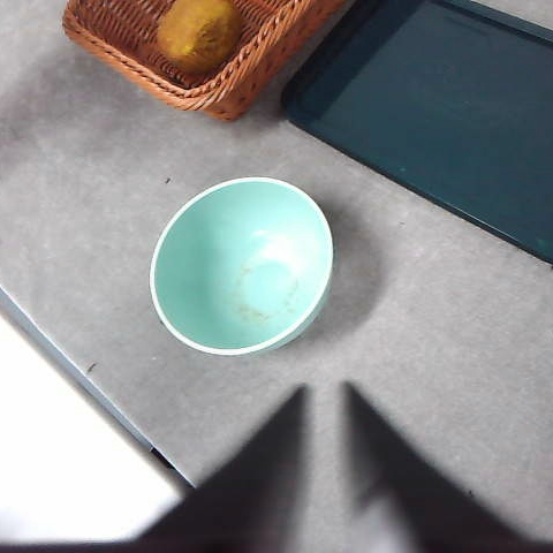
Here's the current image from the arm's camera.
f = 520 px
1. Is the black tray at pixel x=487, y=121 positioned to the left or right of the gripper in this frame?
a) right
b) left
a
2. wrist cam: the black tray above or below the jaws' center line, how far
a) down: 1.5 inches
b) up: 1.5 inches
b
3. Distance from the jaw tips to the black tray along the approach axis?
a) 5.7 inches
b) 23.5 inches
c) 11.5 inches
c
